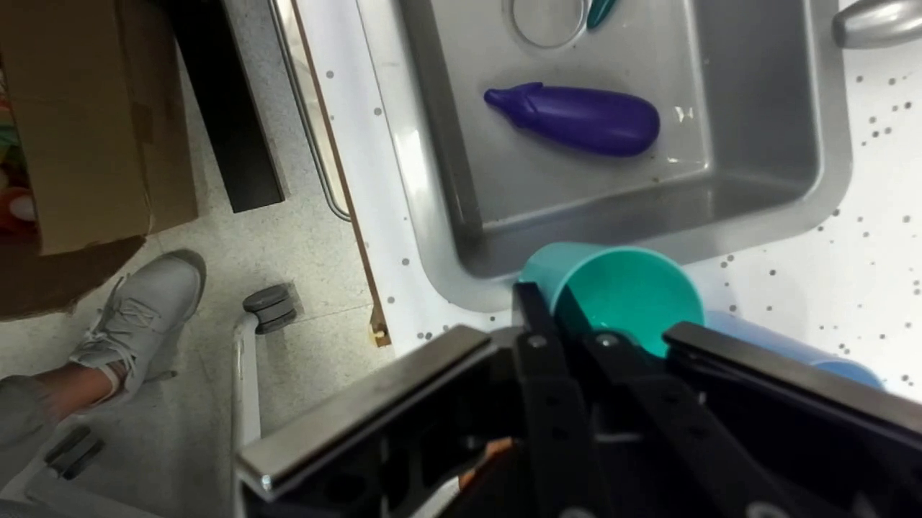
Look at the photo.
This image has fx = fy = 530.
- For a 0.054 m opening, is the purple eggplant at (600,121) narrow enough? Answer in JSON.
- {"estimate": true}
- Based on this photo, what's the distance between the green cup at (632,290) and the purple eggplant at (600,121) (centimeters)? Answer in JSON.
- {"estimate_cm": 9.9}
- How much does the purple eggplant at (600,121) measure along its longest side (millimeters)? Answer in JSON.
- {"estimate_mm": 82}
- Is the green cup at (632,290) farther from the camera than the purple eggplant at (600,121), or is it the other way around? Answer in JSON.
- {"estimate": "purple eggplant"}
